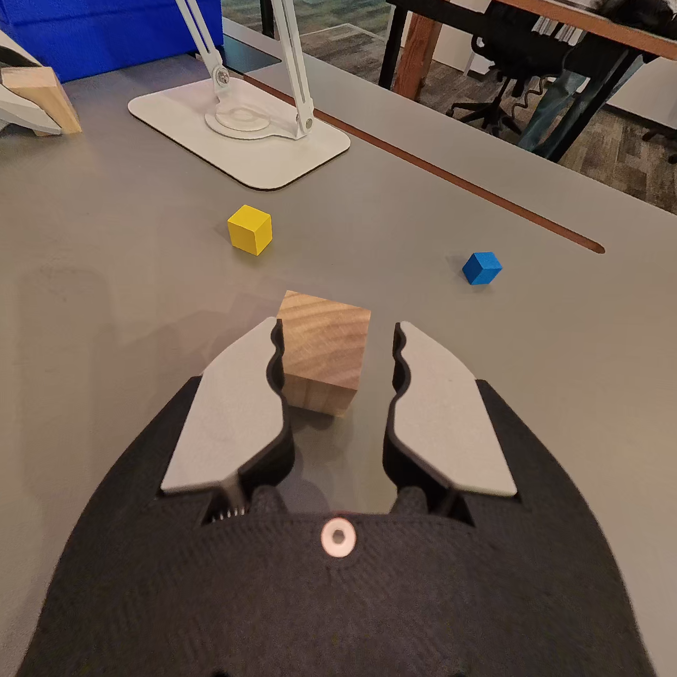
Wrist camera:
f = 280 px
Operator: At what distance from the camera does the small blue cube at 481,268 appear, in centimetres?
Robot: Approximately 24.4 centimetres
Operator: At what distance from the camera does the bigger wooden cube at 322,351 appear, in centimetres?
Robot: Approximately 14.6 centimetres
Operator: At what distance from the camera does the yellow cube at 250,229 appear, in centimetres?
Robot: Approximately 22.0 centimetres
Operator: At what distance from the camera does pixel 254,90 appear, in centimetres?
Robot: Approximately 38.6 centimetres
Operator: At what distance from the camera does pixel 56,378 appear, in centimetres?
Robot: Approximately 16.9 centimetres
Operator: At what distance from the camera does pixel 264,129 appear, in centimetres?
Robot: Approximately 33.1 centimetres
